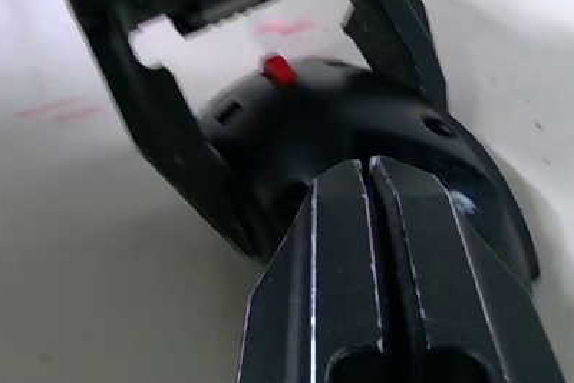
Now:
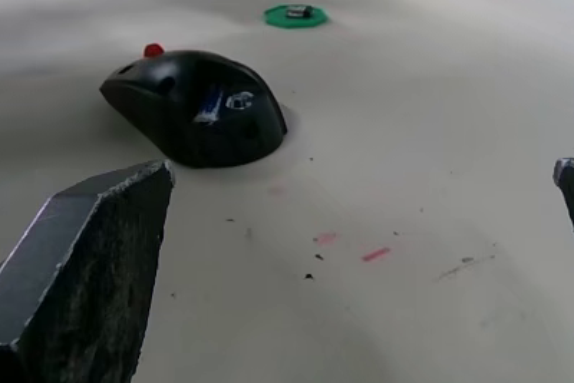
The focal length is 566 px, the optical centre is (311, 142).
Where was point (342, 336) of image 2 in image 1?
out of view
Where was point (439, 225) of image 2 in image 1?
out of view
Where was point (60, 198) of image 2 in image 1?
on the gripper
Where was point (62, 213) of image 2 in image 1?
on the gripper
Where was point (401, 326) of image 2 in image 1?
out of view
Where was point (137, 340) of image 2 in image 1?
on the gripper
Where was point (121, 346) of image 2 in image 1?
on the gripper
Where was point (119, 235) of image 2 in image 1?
on the gripper
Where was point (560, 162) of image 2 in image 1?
on the gripper
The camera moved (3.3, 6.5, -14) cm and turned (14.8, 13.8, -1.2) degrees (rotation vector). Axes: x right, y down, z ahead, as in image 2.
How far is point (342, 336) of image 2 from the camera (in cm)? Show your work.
In image 1: out of view, so can't triangulate
Estimated depth ≈ 16.8 cm
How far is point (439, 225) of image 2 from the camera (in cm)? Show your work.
In image 1: out of view, so can't triangulate
Estimated depth ≈ 21.5 cm
